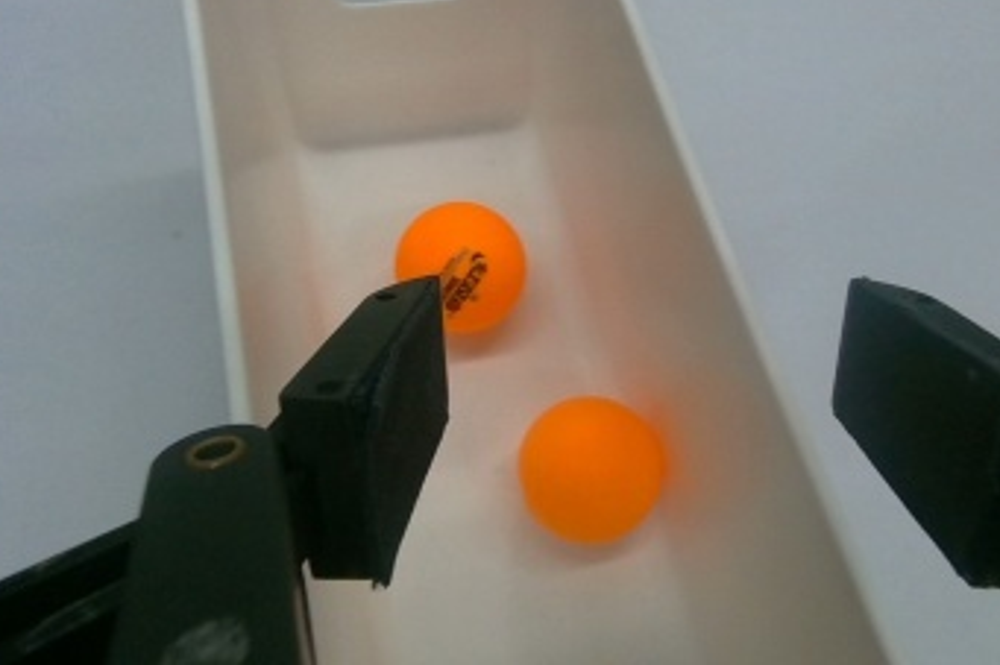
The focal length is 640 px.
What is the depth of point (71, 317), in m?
0.199
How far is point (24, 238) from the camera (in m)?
0.206
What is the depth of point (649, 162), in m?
0.153
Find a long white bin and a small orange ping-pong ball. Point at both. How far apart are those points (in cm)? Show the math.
Long white bin: pixel (385, 109), depth ≈ 22.4 cm
Small orange ping-pong ball: pixel (458, 244), depth ≈ 18.1 cm
Gap across the image ≈ 6.2 cm
Depth gap = 22.4 - 18.1 = 4.3 cm
Straight-line distance = √(gap across the image² + depth gap²) = √(6.2² + 4.3²) = 7.5 cm
